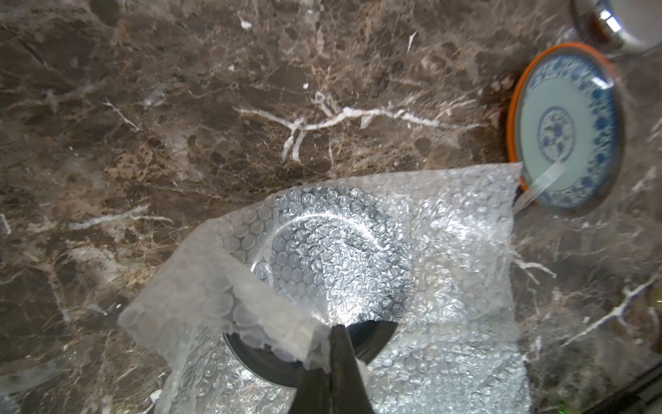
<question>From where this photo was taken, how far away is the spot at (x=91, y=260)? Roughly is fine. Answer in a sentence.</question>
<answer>The range from the camera to the spot at (x=91, y=260) is 16 cm.</answer>
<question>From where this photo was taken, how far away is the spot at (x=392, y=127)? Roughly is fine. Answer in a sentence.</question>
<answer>The range from the camera to the spot at (x=392, y=127) is 20 cm.</answer>
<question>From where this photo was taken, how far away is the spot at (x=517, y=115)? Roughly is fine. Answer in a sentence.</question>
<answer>The range from the camera to the spot at (x=517, y=115) is 21 cm.</answer>
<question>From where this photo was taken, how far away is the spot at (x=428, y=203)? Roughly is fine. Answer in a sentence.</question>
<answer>The range from the camera to the spot at (x=428, y=203) is 17 cm.</answer>
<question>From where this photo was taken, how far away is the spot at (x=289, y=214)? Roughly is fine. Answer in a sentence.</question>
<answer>The range from the camera to the spot at (x=289, y=214) is 16 cm.</answer>
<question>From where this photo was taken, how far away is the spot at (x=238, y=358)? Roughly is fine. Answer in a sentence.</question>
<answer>The range from the camera to the spot at (x=238, y=358) is 17 cm.</answer>
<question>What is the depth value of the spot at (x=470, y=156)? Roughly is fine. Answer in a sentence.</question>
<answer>The spot at (x=470, y=156) lies at roughly 22 cm from the camera.</answer>
